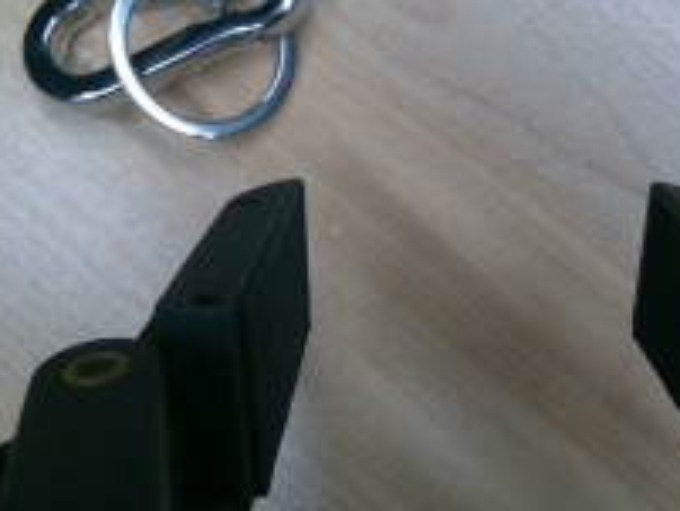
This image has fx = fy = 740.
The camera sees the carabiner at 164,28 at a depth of 13.0 cm.
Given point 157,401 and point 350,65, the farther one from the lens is point 350,65.
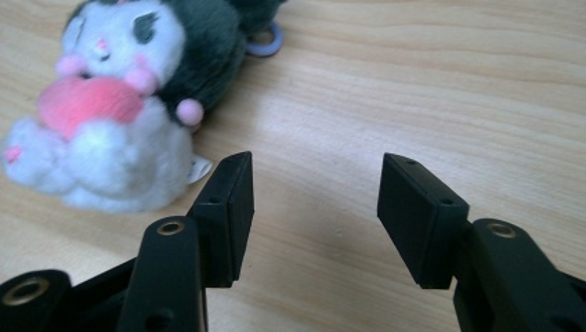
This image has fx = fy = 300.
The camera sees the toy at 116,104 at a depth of 9.4 cm.
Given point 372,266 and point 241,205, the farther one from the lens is point 372,266.
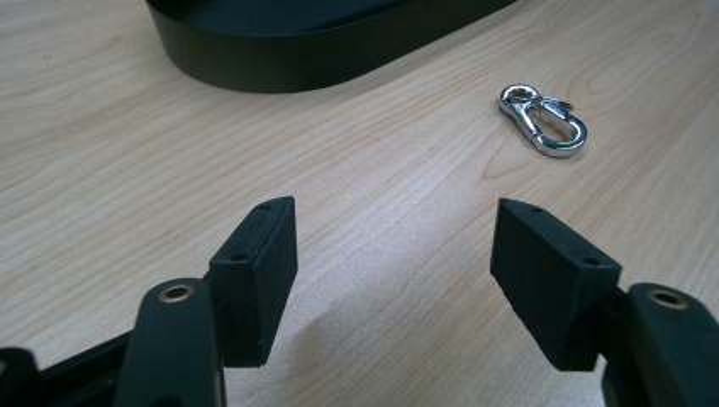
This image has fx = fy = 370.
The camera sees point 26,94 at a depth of 19.0 cm.
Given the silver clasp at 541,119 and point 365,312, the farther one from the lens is the silver clasp at 541,119.
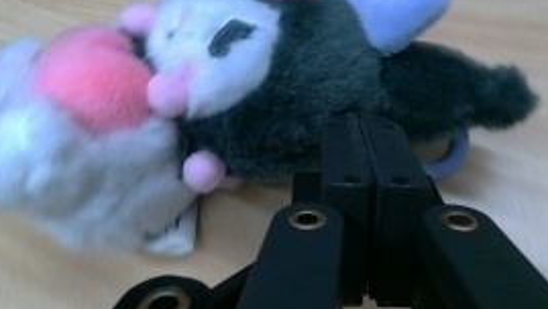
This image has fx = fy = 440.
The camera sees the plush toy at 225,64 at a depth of 10.7 cm.
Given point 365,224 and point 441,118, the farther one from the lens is point 441,118.
